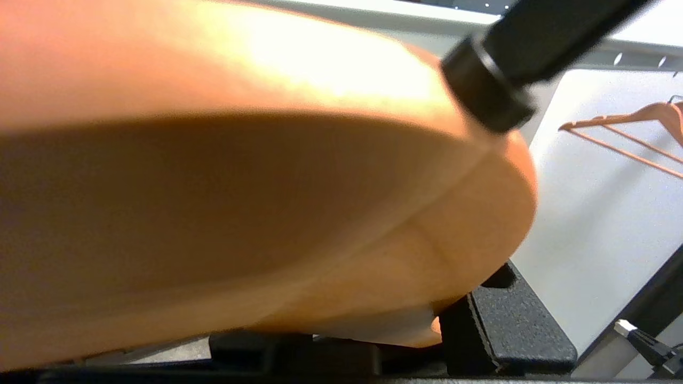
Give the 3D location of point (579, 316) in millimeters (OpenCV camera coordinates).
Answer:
(1018, 531, 1517)

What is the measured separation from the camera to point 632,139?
1222 millimetres

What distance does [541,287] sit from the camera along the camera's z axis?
5.340 ft

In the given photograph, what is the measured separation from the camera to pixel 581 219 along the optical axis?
1.43 metres

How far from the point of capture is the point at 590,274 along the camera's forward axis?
4.714ft

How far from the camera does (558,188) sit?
1480 millimetres

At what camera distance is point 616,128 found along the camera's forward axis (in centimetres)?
125.9

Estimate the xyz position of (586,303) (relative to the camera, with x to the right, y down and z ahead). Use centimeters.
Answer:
(101.9, 46.2, 147.6)

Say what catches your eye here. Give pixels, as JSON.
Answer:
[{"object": "orange wooden hanger", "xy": [267, 186]}, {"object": "rail", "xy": [629, 53]}]

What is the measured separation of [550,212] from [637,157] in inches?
15.64

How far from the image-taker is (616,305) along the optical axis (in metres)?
1.38

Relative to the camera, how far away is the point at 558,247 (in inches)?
60.08
